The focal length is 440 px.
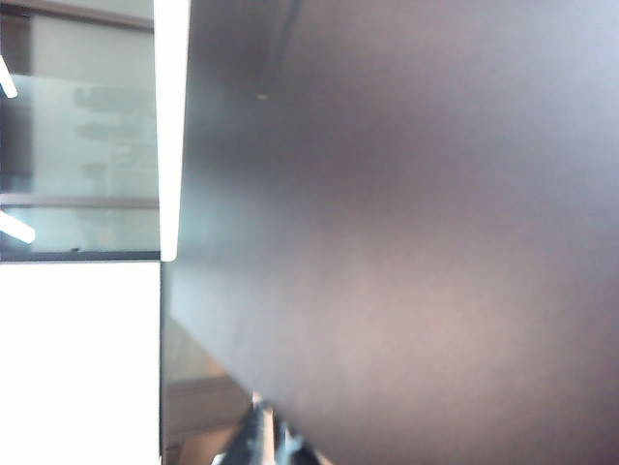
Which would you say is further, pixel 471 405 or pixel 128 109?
pixel 128 109

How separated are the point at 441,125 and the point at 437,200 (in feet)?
0.050

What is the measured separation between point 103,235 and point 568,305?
2385 mm

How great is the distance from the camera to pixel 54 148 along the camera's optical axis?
207.7 centimetres

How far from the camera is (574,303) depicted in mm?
69

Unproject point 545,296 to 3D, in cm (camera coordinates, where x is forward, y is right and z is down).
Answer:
(7.2, 3.8, 1.1)

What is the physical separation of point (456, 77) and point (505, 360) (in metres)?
0.055

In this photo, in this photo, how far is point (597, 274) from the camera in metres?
0.066

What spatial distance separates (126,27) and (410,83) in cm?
242.5

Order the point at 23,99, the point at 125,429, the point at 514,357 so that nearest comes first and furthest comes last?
1. the point at 514,357
2. the point at 125,429
3. the point at 23,99

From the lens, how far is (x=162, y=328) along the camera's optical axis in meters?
1.243

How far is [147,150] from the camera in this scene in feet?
7.341

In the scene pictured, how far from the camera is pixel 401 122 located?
100 mm

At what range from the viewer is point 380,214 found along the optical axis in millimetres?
107

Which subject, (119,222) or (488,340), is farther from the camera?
(119,222)

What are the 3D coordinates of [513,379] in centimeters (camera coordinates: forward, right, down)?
(7.6, 3.4, 2.6)

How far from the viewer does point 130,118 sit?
2186 millimetres

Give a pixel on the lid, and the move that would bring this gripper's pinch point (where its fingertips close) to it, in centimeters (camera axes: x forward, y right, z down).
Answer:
(406, 243), offset (0.3, 2.9, -3.4)
